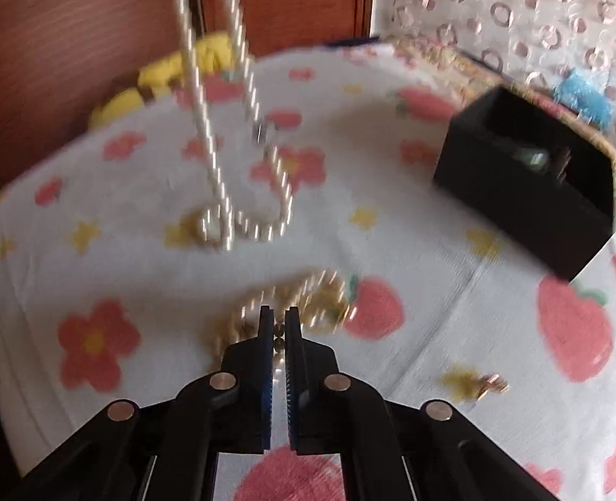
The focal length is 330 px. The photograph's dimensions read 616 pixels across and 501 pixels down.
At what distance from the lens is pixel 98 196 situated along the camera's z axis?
0.208 metres

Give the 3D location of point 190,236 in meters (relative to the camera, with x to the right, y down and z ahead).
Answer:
(-0.071, -0.008, 0.187)

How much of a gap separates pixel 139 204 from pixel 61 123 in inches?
25.32

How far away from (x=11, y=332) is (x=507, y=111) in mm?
421

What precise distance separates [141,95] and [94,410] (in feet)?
1.703

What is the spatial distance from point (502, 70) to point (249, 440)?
220.0 centimetres

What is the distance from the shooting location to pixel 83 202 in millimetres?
204

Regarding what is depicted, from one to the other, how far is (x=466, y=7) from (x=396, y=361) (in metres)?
2.155

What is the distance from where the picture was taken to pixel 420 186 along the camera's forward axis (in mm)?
221

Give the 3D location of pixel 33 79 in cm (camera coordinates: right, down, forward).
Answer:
(-58.7, -36.9, 44.2)

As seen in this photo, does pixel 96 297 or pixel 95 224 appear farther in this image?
pixel 95 224

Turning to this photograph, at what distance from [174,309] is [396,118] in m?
0.246

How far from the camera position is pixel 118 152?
241 mm

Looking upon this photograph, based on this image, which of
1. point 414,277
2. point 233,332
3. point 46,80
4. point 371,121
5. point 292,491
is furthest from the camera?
point 46,80

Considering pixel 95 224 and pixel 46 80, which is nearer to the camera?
pixel 95 224

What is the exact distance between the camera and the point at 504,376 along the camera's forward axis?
0.139 meters

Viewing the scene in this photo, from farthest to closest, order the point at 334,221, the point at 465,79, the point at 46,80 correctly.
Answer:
the point at 465,79, the point at 46,80, the point at 334,221

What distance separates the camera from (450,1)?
1.422 m

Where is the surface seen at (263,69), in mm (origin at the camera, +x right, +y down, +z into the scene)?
(-49, -215, 342)

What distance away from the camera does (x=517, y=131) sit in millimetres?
240

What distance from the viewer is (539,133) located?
0.225 m

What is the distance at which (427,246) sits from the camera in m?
0.188
